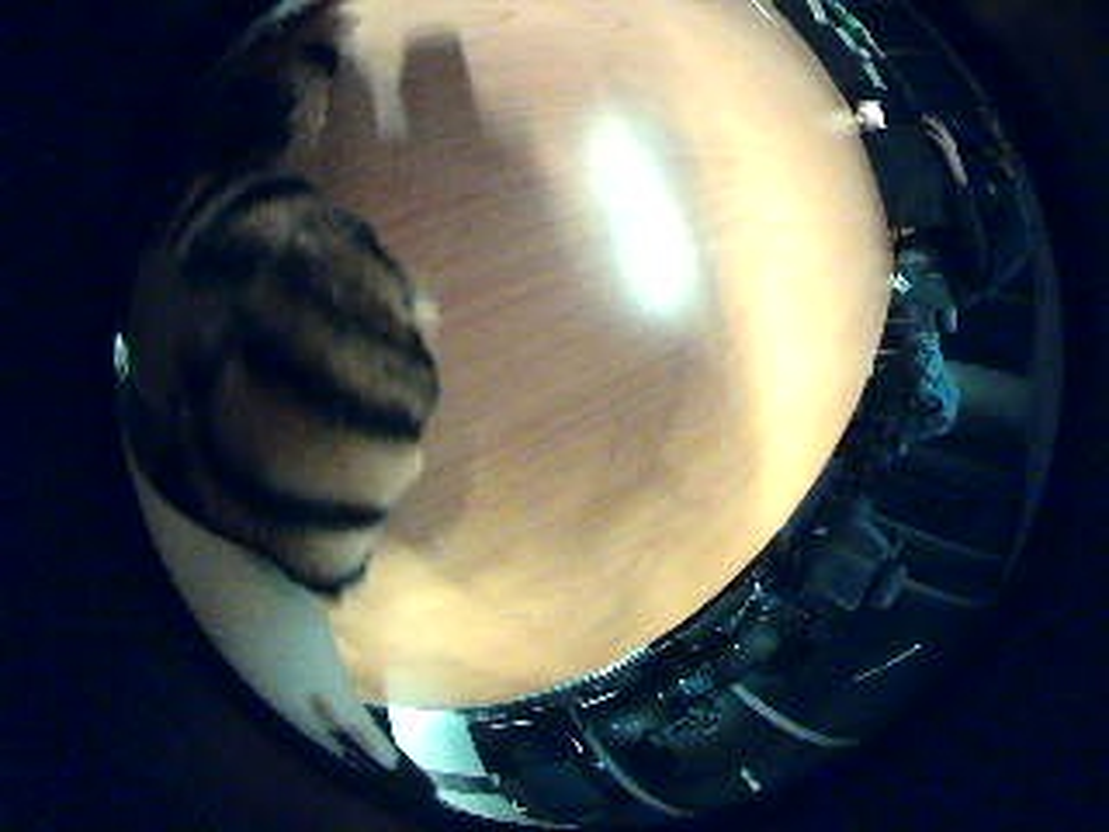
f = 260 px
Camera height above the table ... 0.065 m
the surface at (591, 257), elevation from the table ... 0.000 m
